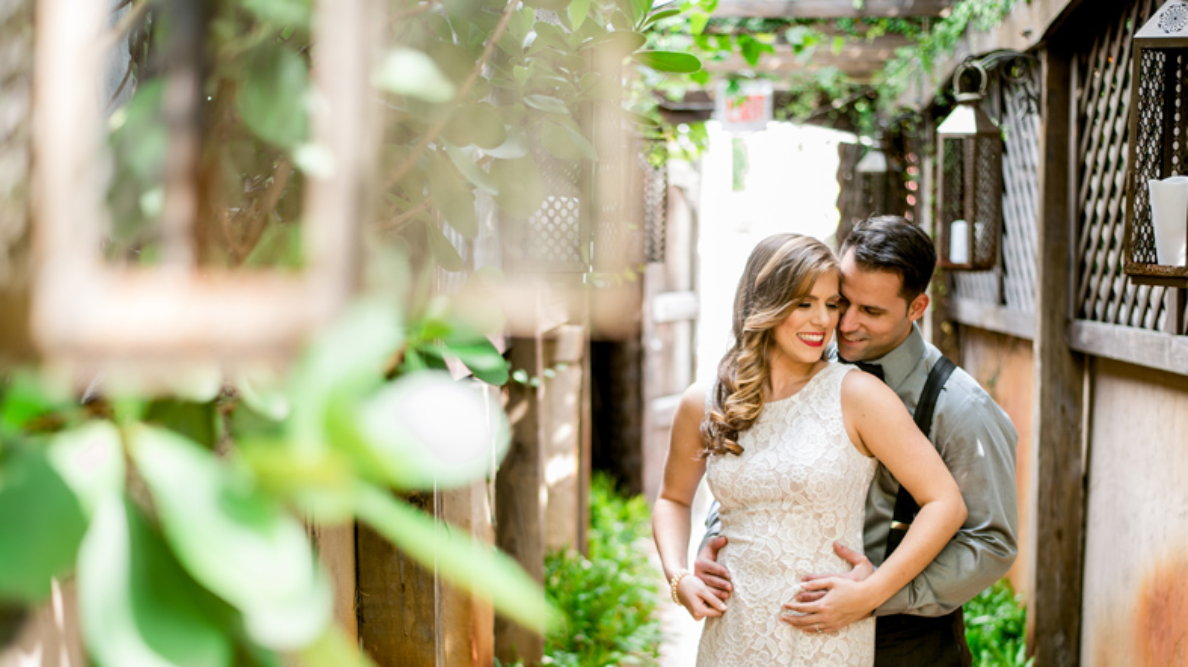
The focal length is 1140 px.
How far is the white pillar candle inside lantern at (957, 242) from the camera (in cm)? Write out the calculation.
Edges: (958, 219), (958, 264)
True size: about 21.0 cm
Size in the image = 264 - 219 = 45 px
Depth = focal length * true size / size in the image = 1140 * 21.0 / 45 = 532.0 cm
